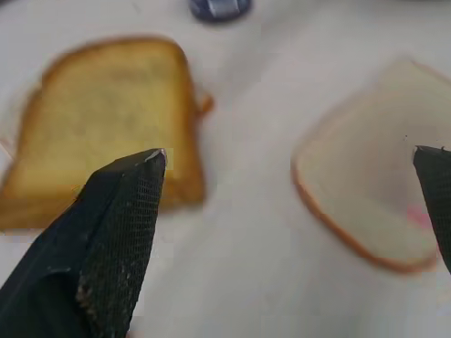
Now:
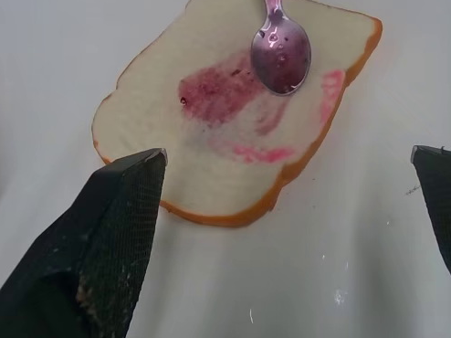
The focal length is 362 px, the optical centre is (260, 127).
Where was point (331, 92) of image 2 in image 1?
out of view
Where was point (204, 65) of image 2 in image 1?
[388, 134]
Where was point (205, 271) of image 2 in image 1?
[370, 301]
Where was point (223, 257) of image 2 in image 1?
[385, 294]
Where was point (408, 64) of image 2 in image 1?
out of view
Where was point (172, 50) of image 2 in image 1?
[362, 115]
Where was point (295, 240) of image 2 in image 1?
[447, 300]
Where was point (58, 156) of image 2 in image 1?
[261, 174]
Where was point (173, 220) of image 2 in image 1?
[348, 252]
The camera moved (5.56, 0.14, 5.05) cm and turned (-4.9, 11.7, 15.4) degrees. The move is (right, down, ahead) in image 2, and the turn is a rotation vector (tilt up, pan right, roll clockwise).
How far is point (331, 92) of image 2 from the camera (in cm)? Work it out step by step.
Match in image 1: out of view, so can't triangulate
Depth by eye ≈ 16.3 cm
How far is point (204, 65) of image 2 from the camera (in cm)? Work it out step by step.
Match in image 1: (388, 134)
Lens distortion: small
Without the rotation = (388, 134) rotated by (4.9, -11.7, -15.4) degrees = (304, 80)
Parallax in x = 304 - 204 = 100 px
Pixels from centre = 304 - 260 = 44 px
Depth = (focal length × move right - pixels from centre × move ahead) / parallax = (362 × 5.56 - 44 × 5.05) / 100 = (2012.72 - 222.2) / 100 = 1790.52 / 100 = 17.9 cm
